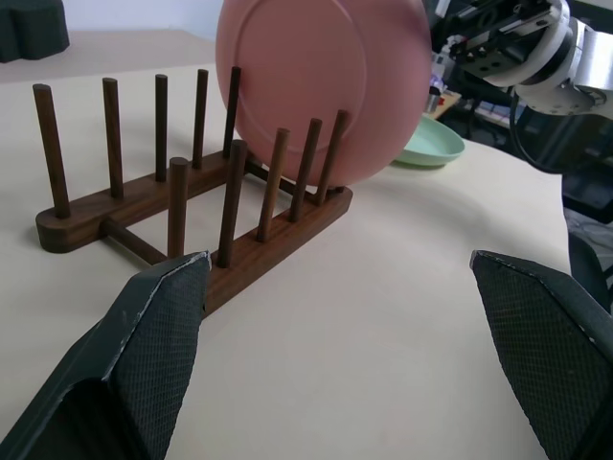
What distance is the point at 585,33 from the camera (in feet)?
0.957

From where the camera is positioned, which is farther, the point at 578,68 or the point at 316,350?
the point at 578,68

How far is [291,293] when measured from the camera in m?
0.239

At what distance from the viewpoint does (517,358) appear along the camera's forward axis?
0.081 m

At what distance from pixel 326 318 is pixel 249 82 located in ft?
0.673

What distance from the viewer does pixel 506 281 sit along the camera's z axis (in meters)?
0.087

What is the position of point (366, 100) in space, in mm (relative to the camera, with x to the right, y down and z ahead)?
(43, -93, 269)

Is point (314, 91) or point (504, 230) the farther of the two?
point (504, 230)

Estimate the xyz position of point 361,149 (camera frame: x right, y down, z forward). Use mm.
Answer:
(43, -62, 292)

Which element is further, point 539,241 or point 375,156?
point 539,241

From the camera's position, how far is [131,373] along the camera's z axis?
0.061 m

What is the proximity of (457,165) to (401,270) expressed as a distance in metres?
0.294

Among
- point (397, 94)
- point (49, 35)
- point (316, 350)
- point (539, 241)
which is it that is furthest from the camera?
point (49, 35)

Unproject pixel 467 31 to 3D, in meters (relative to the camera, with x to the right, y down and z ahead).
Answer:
(0.119, -0.147, 0.275)

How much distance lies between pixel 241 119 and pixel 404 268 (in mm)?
189

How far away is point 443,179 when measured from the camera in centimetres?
46.3

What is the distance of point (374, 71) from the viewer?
10.20 inches

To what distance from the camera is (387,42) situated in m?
0.250

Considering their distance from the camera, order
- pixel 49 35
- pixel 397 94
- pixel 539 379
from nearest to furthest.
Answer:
pixel 539 379, pixel 397 94, pixel 49 35

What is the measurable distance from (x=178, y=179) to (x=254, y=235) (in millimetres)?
97

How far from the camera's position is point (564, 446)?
0.217 feet

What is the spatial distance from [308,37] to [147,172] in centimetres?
17.0

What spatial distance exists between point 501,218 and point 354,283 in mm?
235
